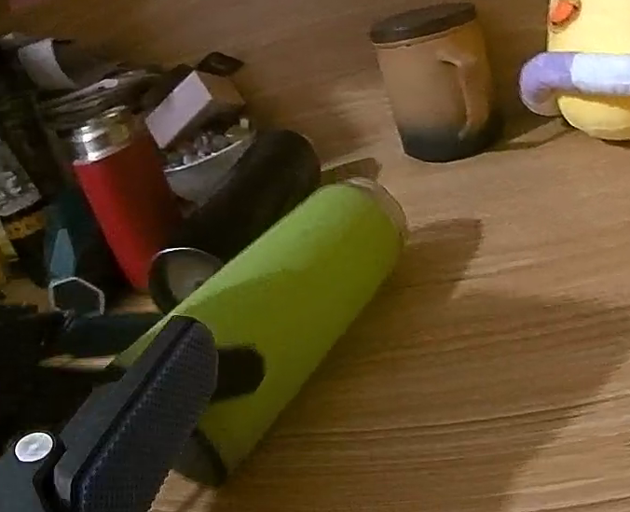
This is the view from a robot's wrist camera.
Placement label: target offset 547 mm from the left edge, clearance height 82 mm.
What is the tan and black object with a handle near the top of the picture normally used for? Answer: Holding beverages
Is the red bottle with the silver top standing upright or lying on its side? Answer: The red bottle is standing upright.
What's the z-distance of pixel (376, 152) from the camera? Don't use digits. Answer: Twenty inches.
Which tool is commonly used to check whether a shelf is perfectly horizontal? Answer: A spirit level
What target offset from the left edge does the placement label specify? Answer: The placement label specifies a target offset of 547 mm from the left edge.
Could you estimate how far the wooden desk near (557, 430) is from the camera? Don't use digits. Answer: Eight inches.
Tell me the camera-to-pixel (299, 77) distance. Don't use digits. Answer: Twenty-one inches.
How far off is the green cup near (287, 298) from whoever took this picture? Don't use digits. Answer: Ten inches.
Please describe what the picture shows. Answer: The picture shows a black gripper at a green cylindrical container lying on a wood-grain surface, with a red bottle, a tan and black mug, a yellow plush-like object and assorted clutter nearby.
